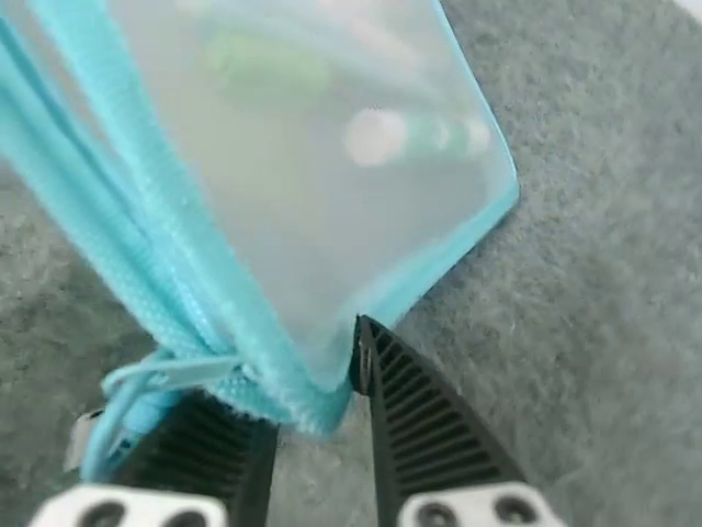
Relative to the spot at pixel (109,239), how far back does the spot at pixel (444,240) sit in m?
0.125 m
Judge whether the spot at pixel (588,283) lies more than 0.13 m away from the camera.
yep
0.2 m — is the spot at pixel (98,125) closer than that to the camera?
yep
in the picture how much farther away the spot at pixel (608,159) is than the spot at pixel (562,395)
I need it in m.
0.036 m
